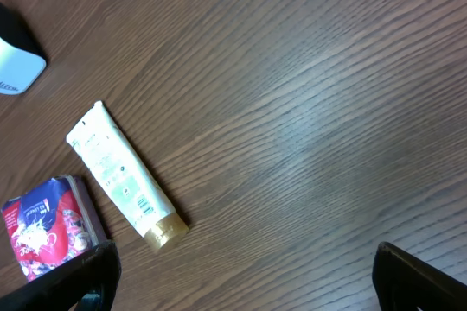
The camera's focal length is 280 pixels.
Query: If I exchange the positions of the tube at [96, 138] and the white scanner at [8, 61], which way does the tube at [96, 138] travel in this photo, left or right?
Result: Left
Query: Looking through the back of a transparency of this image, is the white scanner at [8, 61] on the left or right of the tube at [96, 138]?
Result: Right
